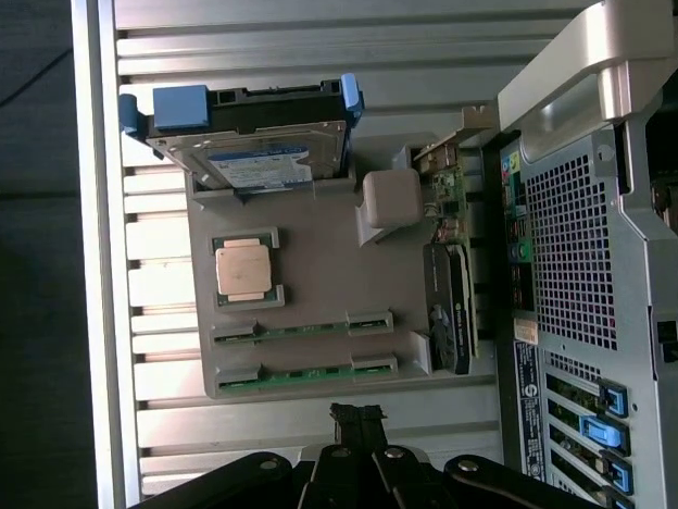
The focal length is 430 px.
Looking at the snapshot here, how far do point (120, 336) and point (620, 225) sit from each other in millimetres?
370

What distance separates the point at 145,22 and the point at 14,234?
1.135 meters

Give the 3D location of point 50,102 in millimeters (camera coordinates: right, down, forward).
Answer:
(-839, -441, 1231)

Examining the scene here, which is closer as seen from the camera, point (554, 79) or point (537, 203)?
point (554, 79)

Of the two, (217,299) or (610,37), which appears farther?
(217,299)

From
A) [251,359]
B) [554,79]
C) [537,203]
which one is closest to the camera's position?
[554,79]

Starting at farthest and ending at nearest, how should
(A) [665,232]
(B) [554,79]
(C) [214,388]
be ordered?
(C) [214,388] → (B) [554,79] → (A) [665,232]

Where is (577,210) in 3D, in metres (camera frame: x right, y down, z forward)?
(0.144, -0.026, 0.257)

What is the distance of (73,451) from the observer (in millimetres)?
1177

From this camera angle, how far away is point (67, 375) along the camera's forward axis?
1.187 metres

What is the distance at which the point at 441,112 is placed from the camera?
14.85 inches

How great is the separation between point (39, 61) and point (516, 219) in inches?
57.50

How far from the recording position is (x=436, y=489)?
8.7 cm

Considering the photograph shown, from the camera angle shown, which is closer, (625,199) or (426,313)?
(625,199)

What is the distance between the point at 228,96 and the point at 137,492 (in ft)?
1.094

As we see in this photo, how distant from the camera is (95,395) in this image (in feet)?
1.170

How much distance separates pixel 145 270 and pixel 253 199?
11.1 cm

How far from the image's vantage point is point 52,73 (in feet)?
4.060

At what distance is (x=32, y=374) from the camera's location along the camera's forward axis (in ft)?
3.894

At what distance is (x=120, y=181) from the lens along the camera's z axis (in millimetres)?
365

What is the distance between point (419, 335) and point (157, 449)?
0.797 ft

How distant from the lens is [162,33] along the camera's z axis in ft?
1.224

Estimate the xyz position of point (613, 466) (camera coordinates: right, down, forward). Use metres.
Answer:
(0.150, 0.116, 0.230)
